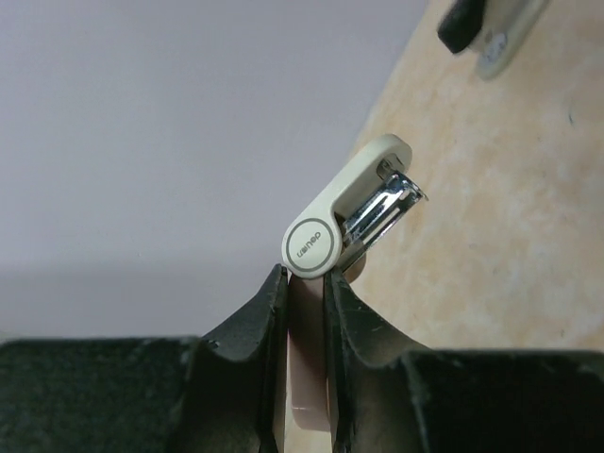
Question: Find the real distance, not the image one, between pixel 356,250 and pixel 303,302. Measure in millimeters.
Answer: 28 millimeters

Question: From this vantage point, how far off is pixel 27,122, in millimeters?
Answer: 511 millimeters

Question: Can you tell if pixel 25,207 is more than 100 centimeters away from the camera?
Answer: No

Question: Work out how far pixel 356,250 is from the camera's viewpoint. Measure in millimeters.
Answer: 139 millimeters

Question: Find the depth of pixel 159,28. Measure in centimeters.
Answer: 47.7 centimeters

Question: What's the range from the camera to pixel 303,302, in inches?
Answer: 5.2 inches

